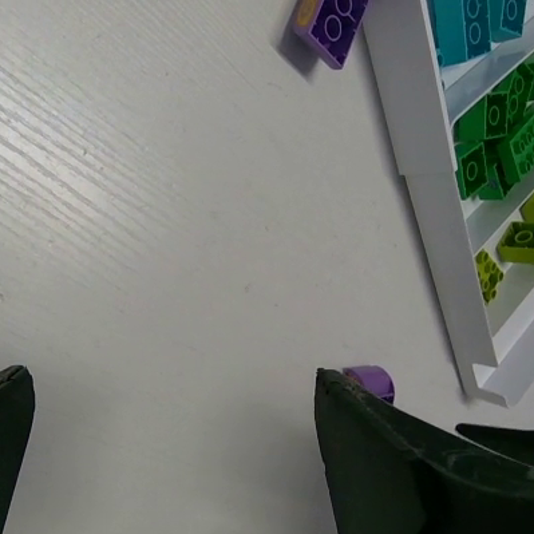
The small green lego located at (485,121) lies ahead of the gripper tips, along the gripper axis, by 27 cm.
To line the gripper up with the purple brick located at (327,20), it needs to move 8 cm to the right.
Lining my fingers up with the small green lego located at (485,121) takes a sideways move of 21 cm to the right.
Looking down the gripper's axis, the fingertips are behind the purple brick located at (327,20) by 23 cm.
